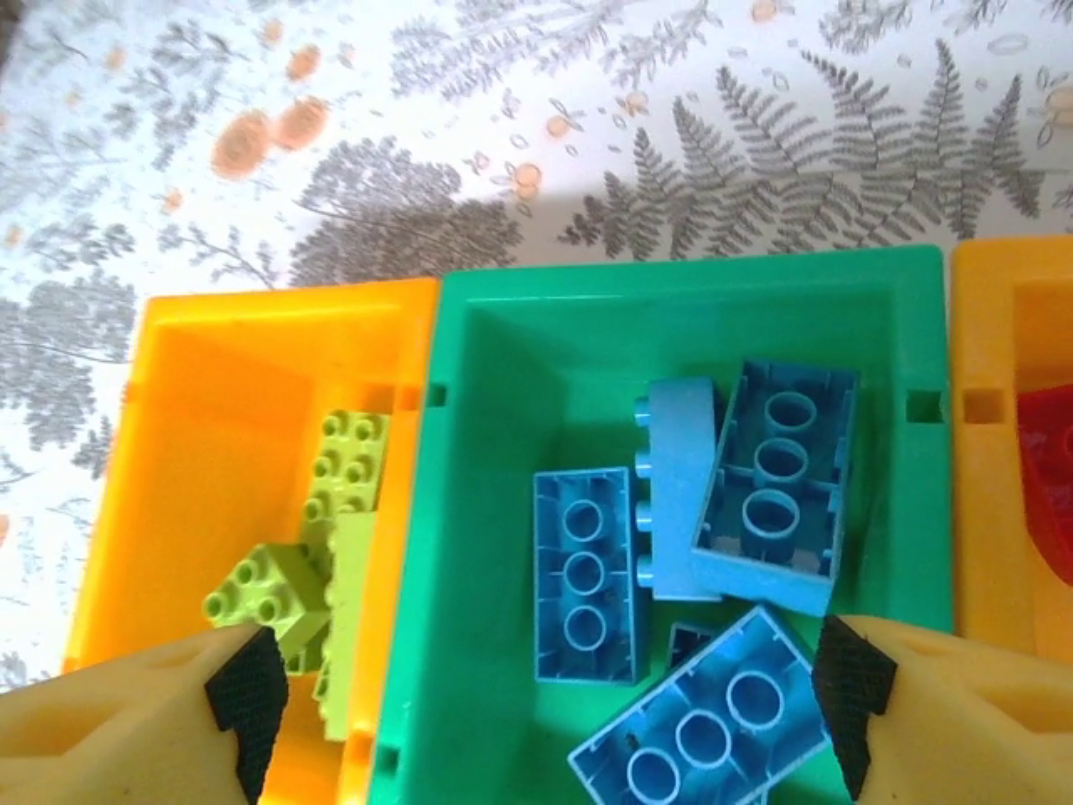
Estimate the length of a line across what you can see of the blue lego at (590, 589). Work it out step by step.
Actual size ≈ 6.3 cm
Edges: (589, 470), (591, 680)
Size in pixels = sqrt((591 - 589)^2 + (680 - 470)^2) = 210 px
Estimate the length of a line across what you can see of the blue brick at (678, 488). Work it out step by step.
Actual size ≈ 6.2 cm
Edges: (678, 379), (678, 599)
Size in pixels = 599 - 379 = 220 px
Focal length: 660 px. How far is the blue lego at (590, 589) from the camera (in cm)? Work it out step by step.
Distance from the camera = focal length * actual size / size in pixels = 660 * 6.3 / 210 = 19.8 cm
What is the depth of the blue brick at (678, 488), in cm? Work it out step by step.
Distance from the camera = focal length * actual size / size in pixels = 660 * 6.2 / 220 = 18.6 cm
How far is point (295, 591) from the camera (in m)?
0.219
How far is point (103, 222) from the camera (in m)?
0.384
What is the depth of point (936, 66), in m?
0.219
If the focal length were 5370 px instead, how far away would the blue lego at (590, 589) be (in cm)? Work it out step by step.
Distance from the camera = focal length * actual size / size in pixels = 5370 * 6.3 / 210 = 161.1 cm
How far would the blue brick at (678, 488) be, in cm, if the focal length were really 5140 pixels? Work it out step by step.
Distance from the camera = focal length * actual size / size in pixels = 5140 * 6.2 / 220 = 144.9 cm
